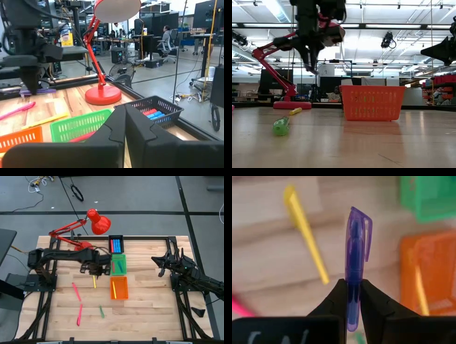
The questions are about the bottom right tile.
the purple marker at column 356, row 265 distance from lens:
10 centimetres
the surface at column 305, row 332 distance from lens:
4 centimetres
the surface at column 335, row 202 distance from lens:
20 centimetres
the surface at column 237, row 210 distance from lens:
19 centimetres
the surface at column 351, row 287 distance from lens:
10 centimetres
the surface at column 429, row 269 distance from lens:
25 centimetres
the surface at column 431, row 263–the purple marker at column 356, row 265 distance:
20 centimetres
